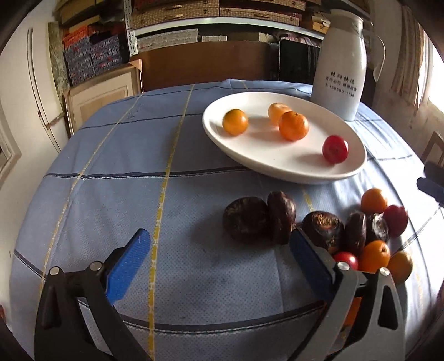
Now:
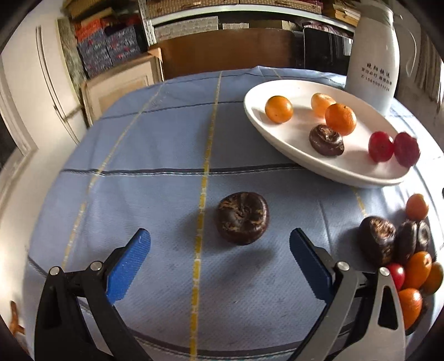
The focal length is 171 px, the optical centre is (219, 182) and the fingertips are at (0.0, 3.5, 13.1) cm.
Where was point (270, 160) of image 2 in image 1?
[222, 165]
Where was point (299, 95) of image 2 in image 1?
[259, 106]
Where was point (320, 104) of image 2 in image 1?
[276, 113]
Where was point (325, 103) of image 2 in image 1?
[280, 112]
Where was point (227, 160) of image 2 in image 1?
[186, 165]
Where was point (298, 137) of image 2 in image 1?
[251, 144]
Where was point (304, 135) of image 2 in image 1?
[258, 142]
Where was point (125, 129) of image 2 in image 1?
[103, 138]
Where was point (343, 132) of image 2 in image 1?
[294, 136]
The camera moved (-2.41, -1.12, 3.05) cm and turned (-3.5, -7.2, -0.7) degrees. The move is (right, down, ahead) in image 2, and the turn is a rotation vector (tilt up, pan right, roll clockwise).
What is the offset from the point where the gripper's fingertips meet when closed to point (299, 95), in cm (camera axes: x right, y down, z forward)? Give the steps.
In image 1: (259, 106)
Lens distortion: too large to triangulate
Depth by eye ≈ 25.4 cm
Right of the camera ≈ 14.3 cm
Down from the camera ≈ -15.6 cm
From the fingertips = (right, down, depth) - fingertips = (14.3, -15.6, 25.4) - (0.0, 3.5, 13.1) = (14.3, -19.1, 12.3) cm
Between the fingers? no
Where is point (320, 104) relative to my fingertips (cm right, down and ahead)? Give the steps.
In image 1: (276, 113)
Lens distortion: too large to triangulate
Depth by eye ≈ 19.4 cm
Right of the camera ≈ 14.4 cm
Down from the camera ≈ -11.1 cm
From the fingertips = (right, down, depth) - fingertips = (14.4, -11.1, 19.4) - (0.0, 3.5, 13.1) = (14.4, -14.6, 6.3) cm
Between the fingers? no
